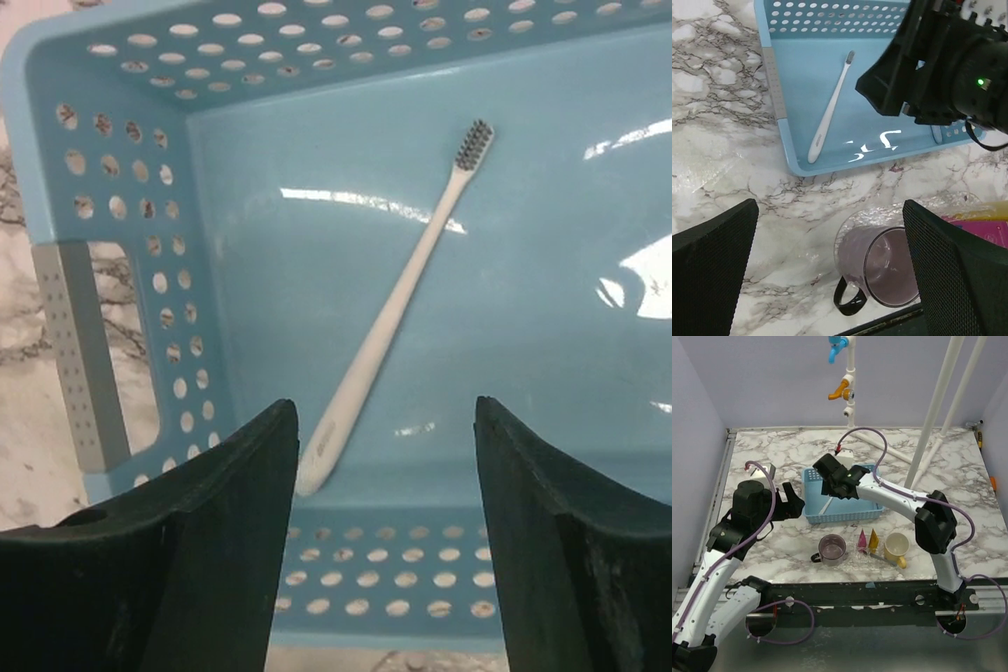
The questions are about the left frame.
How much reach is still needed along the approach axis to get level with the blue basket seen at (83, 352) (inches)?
1.4
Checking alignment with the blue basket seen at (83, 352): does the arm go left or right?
left
